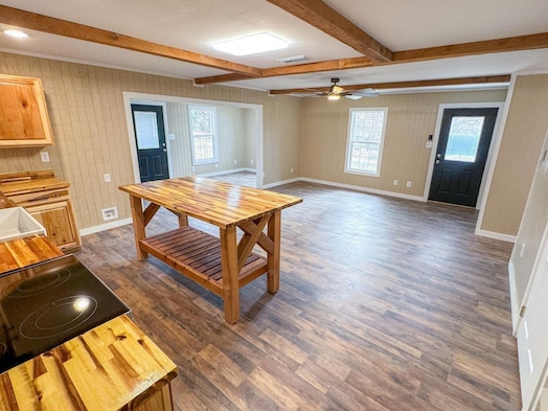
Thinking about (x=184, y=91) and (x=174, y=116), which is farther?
(x=174, y=116)

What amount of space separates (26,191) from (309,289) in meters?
3.19

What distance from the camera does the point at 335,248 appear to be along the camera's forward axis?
357 centimetres

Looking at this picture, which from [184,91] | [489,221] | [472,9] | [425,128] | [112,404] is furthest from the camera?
[425,128]

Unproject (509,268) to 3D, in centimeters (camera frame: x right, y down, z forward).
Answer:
(271, 72, 300)

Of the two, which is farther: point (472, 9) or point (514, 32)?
point (514, 32)

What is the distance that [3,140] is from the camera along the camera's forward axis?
2868mm

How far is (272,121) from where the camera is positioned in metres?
6.50

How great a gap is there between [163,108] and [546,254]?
6.58 meters

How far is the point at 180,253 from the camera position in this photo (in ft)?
9.06

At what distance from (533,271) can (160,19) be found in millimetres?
3449

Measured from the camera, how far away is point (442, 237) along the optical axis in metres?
3.92

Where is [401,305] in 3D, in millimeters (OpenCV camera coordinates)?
(1176, 923, 2436)

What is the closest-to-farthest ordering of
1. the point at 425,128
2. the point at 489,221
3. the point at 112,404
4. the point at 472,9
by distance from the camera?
the point at 112,404
the point at 472,9
the point at 489,221
the point at 425,128

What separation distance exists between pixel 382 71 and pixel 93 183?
4.41 meters

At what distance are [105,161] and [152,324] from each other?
9.10ft

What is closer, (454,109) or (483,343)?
(483,343)

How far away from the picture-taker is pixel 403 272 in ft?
9.79

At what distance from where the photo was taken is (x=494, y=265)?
314 cm

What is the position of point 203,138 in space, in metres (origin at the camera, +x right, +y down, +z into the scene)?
(-1.94, -1.86, 7.43)

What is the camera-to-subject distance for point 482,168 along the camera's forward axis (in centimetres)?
498

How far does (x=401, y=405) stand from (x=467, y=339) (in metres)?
0.91

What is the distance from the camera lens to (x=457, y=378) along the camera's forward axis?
174 cm
